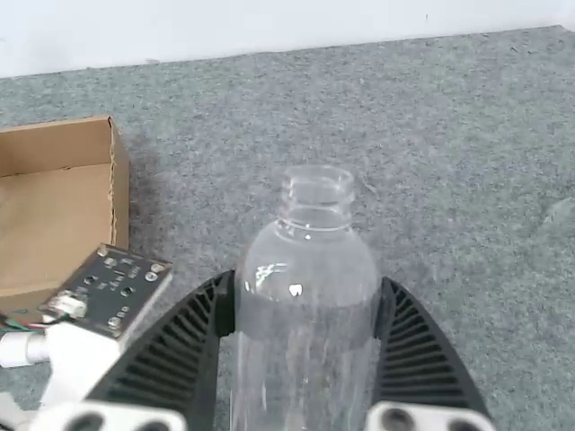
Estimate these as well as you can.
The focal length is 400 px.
What's the depth to the surface at [86, 365]? Roughly is fine. Answer: ~17 cm.
Please tell me the depth of the surface at [228, 17] as seen from the camera. Roughly is fine. Answer: ~48 cm.
Camera-to-surface at [274, 58] range? Roughly is fine. Answer: ~47 cm.
Which one is more in the foreground, the surface at [264, 141] or the surface at [553, 416]? Answer: The surface at [553, 416].
Camera distance of the surface at [530, 412]? Roughly is fine. Answer: ~26 cm.
